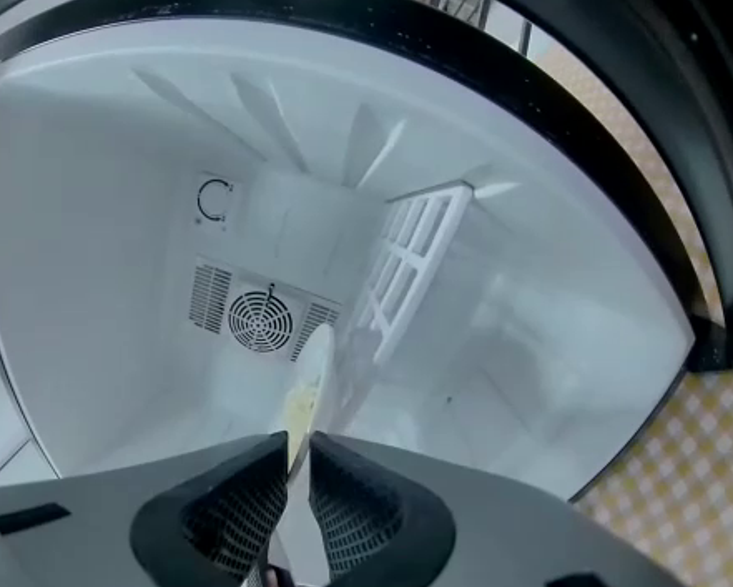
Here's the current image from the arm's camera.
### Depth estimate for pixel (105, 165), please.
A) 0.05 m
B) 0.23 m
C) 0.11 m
C) 0.11 m

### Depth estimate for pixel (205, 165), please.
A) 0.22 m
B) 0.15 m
A) 0.22 m

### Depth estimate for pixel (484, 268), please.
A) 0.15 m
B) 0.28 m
B) 0.28 m

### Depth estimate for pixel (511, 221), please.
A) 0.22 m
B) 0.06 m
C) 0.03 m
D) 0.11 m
D) 0.11 m

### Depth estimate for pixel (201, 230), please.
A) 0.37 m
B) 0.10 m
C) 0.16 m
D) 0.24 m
D) 0.24 m

